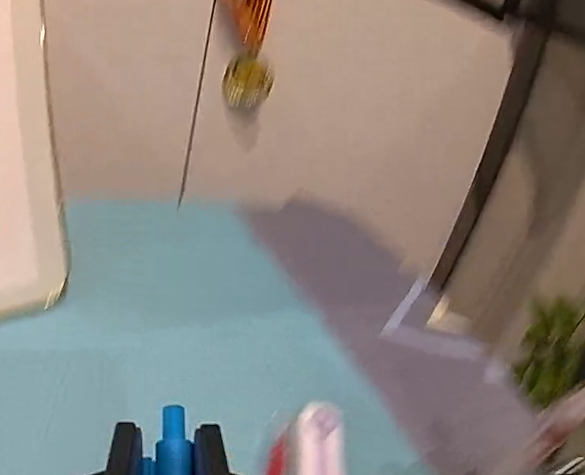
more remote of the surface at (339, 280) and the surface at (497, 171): surface at (497, 171)
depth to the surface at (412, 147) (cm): 79.2
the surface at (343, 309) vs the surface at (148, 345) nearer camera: surface at (148, 345)
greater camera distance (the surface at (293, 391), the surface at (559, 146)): surface at (559, 146)
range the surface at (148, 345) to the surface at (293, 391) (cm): 9.8
